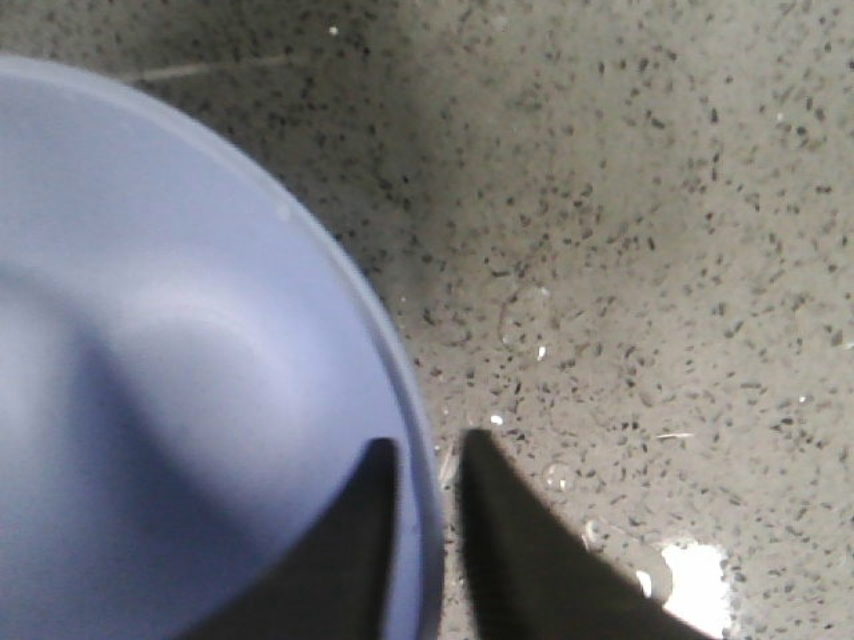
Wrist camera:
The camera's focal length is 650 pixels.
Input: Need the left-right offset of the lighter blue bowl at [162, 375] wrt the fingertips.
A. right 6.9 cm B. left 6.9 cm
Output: B.
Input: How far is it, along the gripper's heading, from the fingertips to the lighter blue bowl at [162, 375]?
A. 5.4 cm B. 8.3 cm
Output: A.
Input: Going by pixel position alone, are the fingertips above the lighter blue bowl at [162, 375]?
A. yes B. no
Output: B.
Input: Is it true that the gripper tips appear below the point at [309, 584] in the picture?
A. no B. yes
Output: A.
